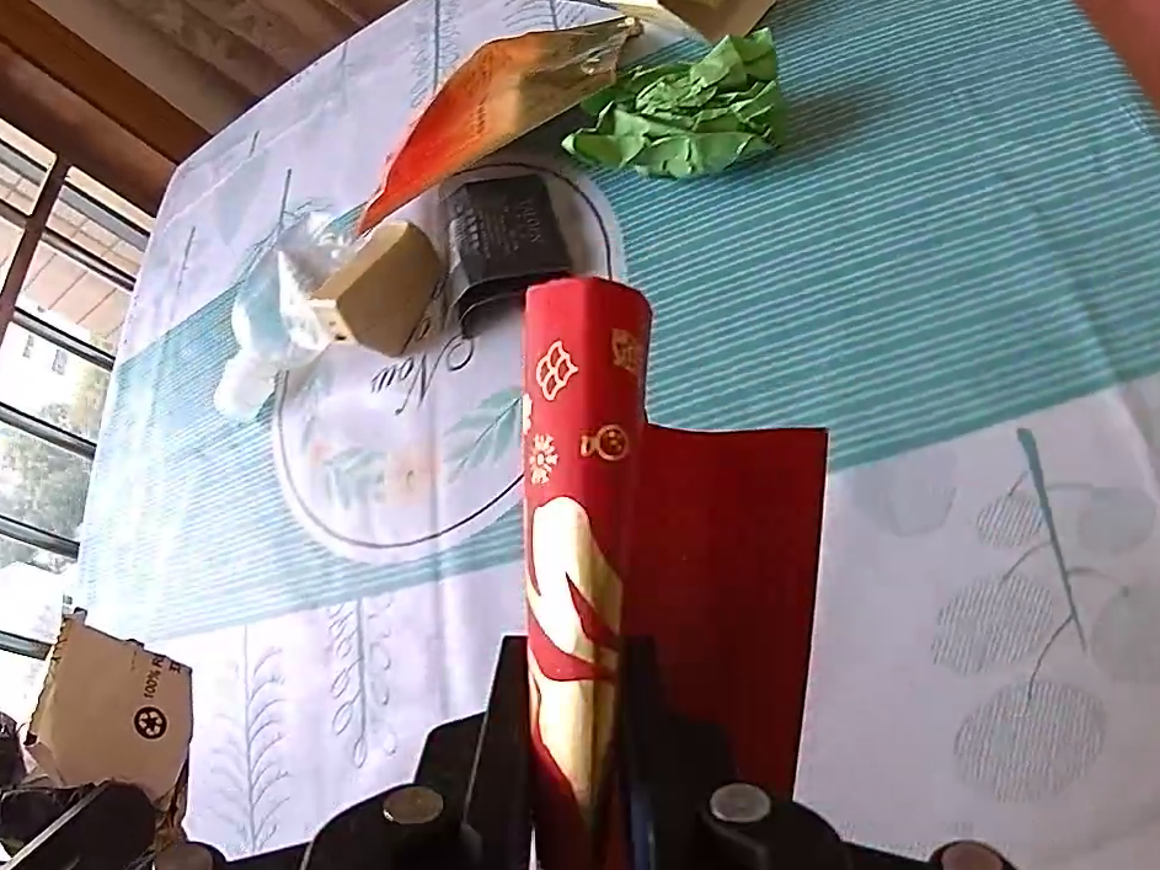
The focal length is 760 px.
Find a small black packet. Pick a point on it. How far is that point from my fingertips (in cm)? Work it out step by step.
Where the fingertips would meet: pixel (585, 659), depth ≈ 12.9 cm
Small black packet: pixel (507, 244), depth ≈ 28.8 cm
Ahead = object depth − fingertip depth = 28.8 − 12.9 = 15.9 cm
Right of the fingertips ≈ -2.9 cm
Down from the fingertips ≈ -11.7 cm
Distance = √(ahead² + right² + down²) = √(15.9² + (-2.9)² + (-11.7)²) = 20.0 cm
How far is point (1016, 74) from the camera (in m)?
0.225
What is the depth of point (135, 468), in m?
0.433
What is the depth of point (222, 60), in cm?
82.4
